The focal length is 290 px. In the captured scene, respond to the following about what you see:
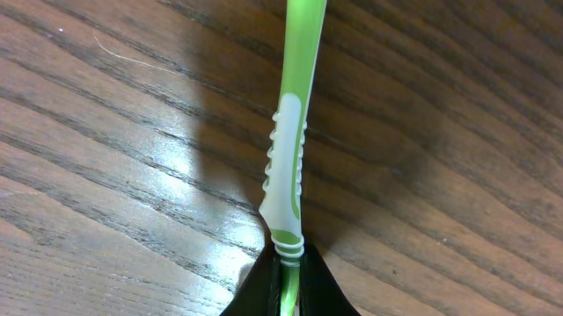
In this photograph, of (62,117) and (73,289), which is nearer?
(62,117)

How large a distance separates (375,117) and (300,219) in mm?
37

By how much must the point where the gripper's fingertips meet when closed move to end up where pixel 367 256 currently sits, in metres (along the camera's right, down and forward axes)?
(0.029, 0.000, 0.002)

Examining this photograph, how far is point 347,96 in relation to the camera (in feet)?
0.24

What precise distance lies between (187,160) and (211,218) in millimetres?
20

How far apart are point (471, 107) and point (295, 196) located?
0.176 feet

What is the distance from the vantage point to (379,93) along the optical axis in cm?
7.4

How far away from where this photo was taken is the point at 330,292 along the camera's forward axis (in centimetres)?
6.7

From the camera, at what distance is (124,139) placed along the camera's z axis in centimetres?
7.8

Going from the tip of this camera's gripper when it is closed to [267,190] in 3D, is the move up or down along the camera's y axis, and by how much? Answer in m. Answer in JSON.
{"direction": "up", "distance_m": 0.024}

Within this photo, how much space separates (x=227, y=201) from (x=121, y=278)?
5.0 centimetres

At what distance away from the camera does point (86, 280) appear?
0.10 metres

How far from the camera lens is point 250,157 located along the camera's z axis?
0.08 m

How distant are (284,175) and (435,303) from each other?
0.08 metres

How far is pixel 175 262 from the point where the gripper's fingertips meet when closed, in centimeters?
3.6

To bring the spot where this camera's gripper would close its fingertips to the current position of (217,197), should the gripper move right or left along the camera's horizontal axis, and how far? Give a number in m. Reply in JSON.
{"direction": "left", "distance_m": 0.019}

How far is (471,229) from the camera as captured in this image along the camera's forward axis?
0.306ft

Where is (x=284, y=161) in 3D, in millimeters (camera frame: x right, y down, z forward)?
(0, 1, 78)

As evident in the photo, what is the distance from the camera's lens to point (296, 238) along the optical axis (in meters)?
0.09

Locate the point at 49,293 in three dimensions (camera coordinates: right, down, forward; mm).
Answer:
(-84, 48, 101)

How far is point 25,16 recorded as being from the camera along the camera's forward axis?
0.213 feet

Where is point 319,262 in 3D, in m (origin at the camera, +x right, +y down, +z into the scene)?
(0.010, 0.029, 0.081)

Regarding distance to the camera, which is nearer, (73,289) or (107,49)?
(107,49)

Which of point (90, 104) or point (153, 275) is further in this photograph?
point (153, 275)

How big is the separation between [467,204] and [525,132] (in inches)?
1.03
